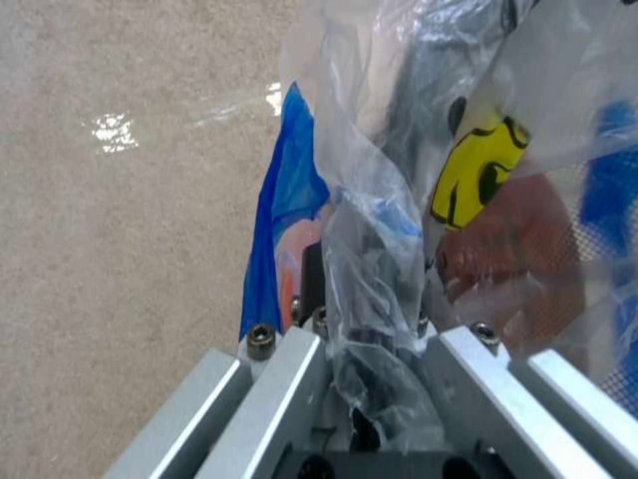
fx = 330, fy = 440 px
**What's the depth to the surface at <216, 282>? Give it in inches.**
From where the picture was taken, the surface at <216, 282> is about 16.5 inches away.

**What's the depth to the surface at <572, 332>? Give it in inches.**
From where the picture was taken, the surface at <572, 332> is about 7.5 inches away.

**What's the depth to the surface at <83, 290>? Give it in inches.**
From where the picture was taken, the surface at <83, 290> is about 14.9 inches away.

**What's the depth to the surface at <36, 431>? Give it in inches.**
From where the picture was taken, the surface at <36, 431> is about 13.4 inches away.

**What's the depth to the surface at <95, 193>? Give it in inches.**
From where the picture was taken, the surface at <95, 193> is about 15.9 inches away.

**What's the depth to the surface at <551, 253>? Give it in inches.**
From where the picture was taken, the surface at <551, 253> is about 7.7 inches away.

